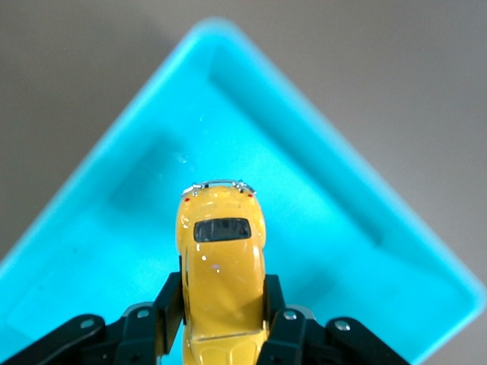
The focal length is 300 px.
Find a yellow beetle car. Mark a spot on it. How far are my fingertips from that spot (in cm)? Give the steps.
Where the fingertips would meet: pixel (225, 290), depth ≈ 16.4 cm
Yellow beetle car: pixel (221, 226), depth ≈ 14.0 cm
Forward = object depth - fingertip depth = 14.0 - 16.4 = -2.4 cm
Right of the fingertips ≈ -0.1 cm
Down from the fingertips ≈ -4.0 cm
Distance = sqrt(forward^2 + right^2 + down^2) = sqrt((-2.4)^2 + (-0.1)^2 + (-4.0)^2) = 4.7 cm
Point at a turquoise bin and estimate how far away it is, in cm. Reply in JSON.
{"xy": [217, 114], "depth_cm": 24.0}
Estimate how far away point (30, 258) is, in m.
0.191
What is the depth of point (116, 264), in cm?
26.4
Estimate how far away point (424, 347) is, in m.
0.197
